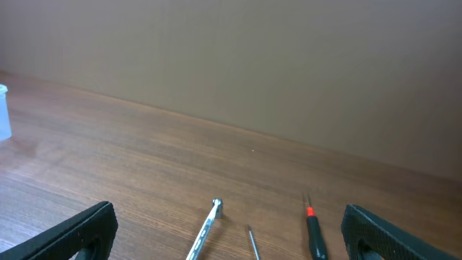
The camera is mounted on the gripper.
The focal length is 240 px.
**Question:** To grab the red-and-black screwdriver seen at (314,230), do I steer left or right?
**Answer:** right

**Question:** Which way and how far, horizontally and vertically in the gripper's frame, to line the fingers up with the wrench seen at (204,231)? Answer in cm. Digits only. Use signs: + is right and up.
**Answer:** -3.2, -17.1

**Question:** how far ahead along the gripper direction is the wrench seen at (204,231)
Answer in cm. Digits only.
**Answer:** 14.5

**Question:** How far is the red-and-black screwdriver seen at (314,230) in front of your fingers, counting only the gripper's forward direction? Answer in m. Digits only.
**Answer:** 0.172

